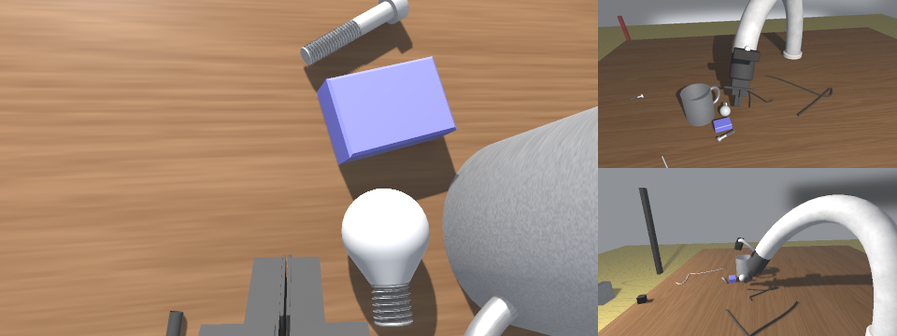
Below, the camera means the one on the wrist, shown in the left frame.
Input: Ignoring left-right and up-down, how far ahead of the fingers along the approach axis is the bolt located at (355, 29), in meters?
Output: 0.061
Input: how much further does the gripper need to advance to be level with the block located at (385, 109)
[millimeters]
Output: 37
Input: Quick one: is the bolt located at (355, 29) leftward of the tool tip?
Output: no
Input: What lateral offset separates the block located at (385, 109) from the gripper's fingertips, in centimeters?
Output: 3.7 right
